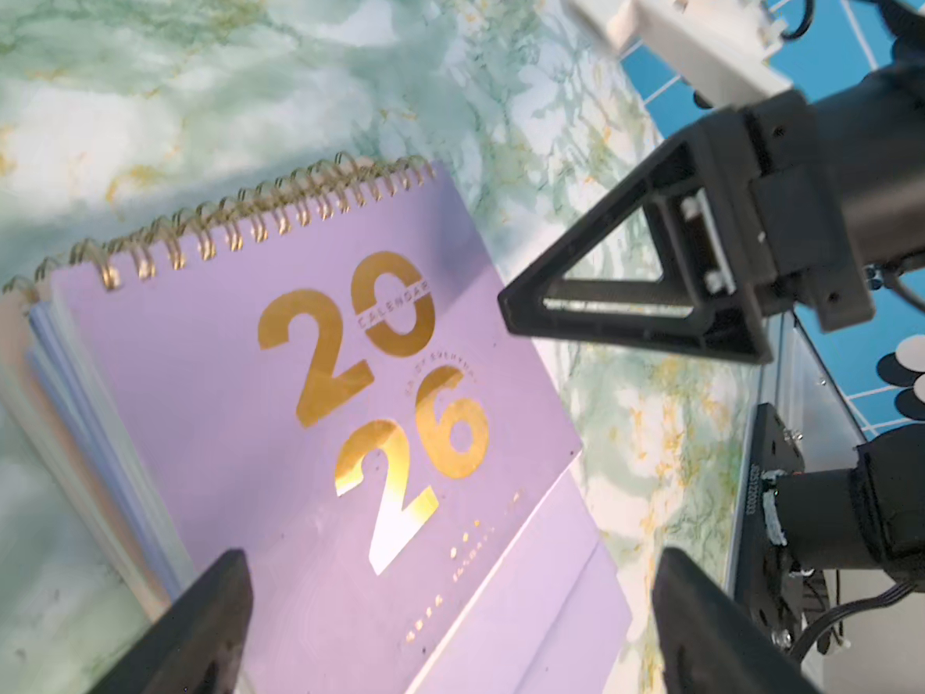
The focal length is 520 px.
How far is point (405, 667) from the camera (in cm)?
15.4
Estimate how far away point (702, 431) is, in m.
0.405
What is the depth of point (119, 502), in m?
0.132
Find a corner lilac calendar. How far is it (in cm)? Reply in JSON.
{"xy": [305, 403], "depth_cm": 16.0}
